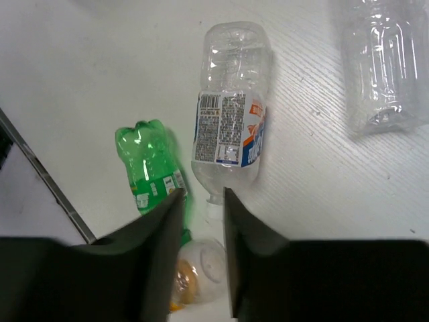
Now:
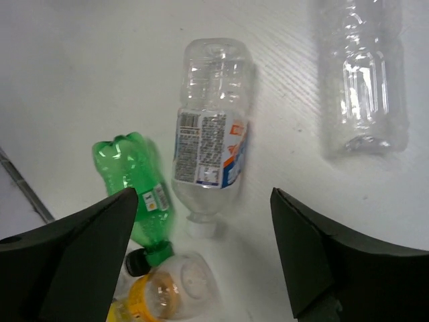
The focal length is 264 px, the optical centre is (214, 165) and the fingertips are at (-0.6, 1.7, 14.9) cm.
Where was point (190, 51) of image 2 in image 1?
[210, 35]
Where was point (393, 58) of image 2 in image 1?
[420, 26]
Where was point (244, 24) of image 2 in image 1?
[262, 13]
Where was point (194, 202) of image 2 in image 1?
[214, 182]
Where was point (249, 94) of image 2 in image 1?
[267, 78]
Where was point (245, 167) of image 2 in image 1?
[264, 151]
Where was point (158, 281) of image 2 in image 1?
[178, 267]
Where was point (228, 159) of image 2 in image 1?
[247, 138]
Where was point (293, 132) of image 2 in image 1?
[312, 115]
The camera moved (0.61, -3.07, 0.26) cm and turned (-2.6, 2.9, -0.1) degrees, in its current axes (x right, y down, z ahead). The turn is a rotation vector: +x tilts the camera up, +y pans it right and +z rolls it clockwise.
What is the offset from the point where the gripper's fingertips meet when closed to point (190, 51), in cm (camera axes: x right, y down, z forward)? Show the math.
In image 1: (210, 35)
Lens distortion: small
With the camera's turn undone = (210, 35) rotated by (2.6, -2.9, 0.1) degrees = (197, 19)
Disparity in y = 19 - 51 = -32 px
Pixels from centre = 19 - 165 = -146 px
Depth = (focal length * move down - pixels from centre * move ahead) / disparity = (264 * (-3.07) - (-146) * 0.26) / (-32) = (-810.48 - (-37.96)) / (-32) = -772.52 / (-32) = 24.1 cm
Right of the camera = (x - centre x) * depth / focal length = (190 - 214) * 24.1 / 264 = -2.2 cm
Down from the camera = (y - centre y) * depth / focal length = (51 - 165) * 24.1 / 264 = -10.4 cm
Offset = (right, down, depth) - fingertips = (-2.2, -10.4, 24.1) - (-0.6, 1.7, 14.9) = (-1.6, -12.1, 9.2) cm
Between the fingers? no
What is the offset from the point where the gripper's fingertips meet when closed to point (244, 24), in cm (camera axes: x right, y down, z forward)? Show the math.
In image 1: (262, 13)
Lens distortion: small
With the camera's turn undone = (262, 13) rotated by (2.6, -2.9, 0.1) degrees = (250, -2)
Disparity in y = -2 - 24 = -26 px
Pixels from centre = -2 - 165 = -167 px
Depth = (focal length * move down - pixels from centre * move ahead) / disparity = (264 * (-3.07) - (-167) * 0.26) / (-26) = (-810.48 - (-43.42)) / (-26) = -767.06 / (-26) = 29.5 cm
Right of the camera ~ 3.4 cm
Down from the camera ~ -15.9 cm
Offset = (right, down, depth) - fingertips = (3.4, -15.9, 29.5) - (-0.6, 1.7, 14.9) = (4.0, -17.6, 14.6) cm
Between the fingers? no
